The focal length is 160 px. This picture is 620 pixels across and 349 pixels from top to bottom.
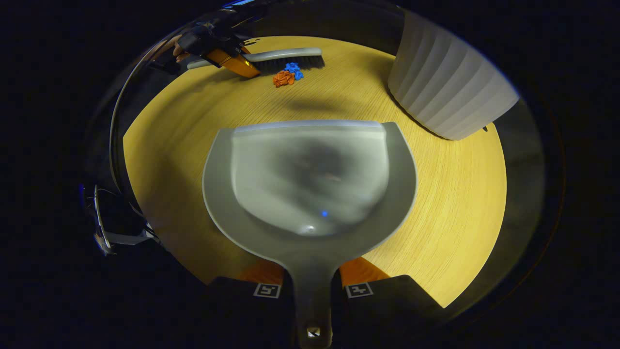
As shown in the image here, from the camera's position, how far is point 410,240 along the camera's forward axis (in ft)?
0.440

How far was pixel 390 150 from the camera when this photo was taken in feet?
0.476

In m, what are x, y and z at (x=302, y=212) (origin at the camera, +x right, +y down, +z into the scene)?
(-0.008, 0.036, 0.143)

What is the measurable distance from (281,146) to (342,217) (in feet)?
0.330

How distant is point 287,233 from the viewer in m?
0.135

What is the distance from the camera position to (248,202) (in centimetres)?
14.5

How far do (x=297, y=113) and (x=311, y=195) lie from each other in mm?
122

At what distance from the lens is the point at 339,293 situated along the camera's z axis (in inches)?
2.56

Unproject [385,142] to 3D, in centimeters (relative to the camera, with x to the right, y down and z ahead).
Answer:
(8.0, -4.4, 14.9)

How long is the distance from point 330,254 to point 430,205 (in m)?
0.138

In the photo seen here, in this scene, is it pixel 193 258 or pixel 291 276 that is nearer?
pixel 291 276

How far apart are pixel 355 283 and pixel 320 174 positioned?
0.368 feet

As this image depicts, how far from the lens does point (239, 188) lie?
0.149 m

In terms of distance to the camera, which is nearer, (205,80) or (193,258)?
(193,258)

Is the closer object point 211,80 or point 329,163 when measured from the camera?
point 329,163

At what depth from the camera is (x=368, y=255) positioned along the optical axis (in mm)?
134

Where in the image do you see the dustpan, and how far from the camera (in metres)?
(310, 184), 0.149 metres

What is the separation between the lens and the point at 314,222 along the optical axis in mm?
140

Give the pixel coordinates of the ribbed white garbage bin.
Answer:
[450,97]
